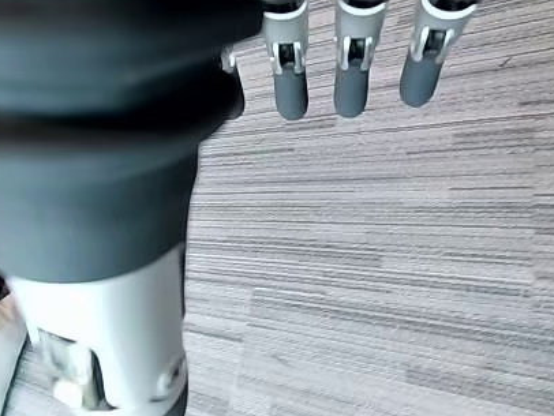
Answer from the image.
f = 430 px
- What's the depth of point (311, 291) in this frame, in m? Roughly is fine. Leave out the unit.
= 0.71
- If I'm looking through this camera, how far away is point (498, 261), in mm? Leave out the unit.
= 584
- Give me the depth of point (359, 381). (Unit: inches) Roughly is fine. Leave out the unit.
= 25
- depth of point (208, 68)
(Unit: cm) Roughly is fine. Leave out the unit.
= 6
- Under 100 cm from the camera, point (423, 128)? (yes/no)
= yes
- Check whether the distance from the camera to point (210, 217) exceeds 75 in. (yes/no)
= no
